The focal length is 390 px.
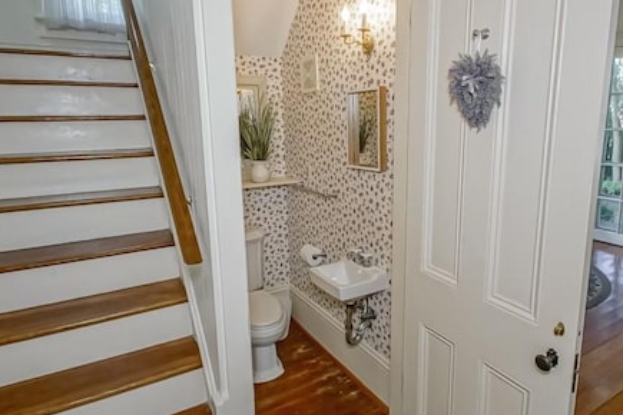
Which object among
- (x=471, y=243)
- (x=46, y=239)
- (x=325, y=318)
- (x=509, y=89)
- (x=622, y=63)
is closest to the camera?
(x=509, y=89)

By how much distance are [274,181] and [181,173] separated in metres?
1.18

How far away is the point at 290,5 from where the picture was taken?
260cm

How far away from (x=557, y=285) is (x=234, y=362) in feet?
3.62

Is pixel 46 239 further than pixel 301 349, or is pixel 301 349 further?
pixel 301 349

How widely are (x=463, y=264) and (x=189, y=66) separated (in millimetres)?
1161

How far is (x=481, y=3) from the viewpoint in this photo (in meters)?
1.13

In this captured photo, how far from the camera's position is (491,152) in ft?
3.84

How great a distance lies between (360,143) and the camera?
85.7 inches

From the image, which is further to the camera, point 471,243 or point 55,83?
point 55,83

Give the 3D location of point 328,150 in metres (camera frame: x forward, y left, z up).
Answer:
(2.54, -0.12, 0.38)

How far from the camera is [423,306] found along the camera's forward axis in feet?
5.26

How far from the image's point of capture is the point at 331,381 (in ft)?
8.07

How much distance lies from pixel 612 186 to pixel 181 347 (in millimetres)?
4966

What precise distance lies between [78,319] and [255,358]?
45.2 inches

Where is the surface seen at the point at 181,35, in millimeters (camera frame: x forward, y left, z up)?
(1389, 458, 618)

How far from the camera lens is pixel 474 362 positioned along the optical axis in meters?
1.37

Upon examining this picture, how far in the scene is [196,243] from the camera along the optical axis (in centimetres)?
141

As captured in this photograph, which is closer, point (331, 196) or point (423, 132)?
point (423, 132)

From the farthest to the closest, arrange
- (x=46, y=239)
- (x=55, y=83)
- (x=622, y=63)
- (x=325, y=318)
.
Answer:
(x=622, y=63)
(x=325, y=318)
(x=55, y=83)
(x=46, y=239)

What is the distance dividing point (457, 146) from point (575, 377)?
758 mm

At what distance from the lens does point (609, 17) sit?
2.71 feet

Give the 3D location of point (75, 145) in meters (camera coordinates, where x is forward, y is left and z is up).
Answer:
(2.21, 1.26, 0.35)
